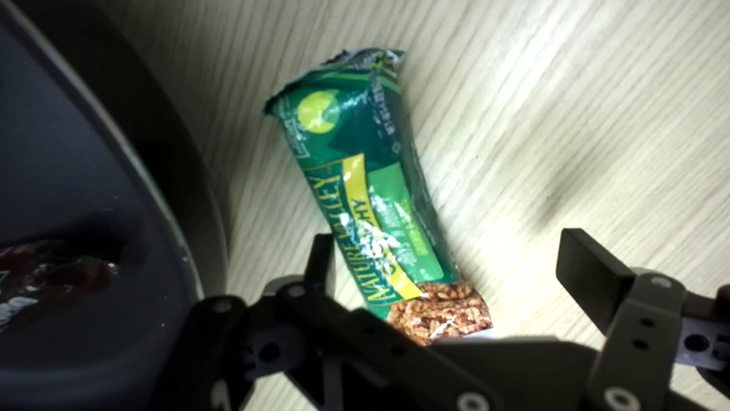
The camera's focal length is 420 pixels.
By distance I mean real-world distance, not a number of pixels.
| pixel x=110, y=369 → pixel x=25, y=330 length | 4.6 cm |
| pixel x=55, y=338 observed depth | 22.0 cm |
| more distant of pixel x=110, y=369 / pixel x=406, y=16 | pixel x=110, y=369 |
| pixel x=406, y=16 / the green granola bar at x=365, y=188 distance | 6.2 cm |
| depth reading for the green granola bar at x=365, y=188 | 14.5 cm |
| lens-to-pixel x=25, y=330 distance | 21.5 cm |
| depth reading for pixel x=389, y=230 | 15.3 cm |
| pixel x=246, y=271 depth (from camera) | 20.6 cm |
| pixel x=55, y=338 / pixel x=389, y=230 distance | 19.5 cm |
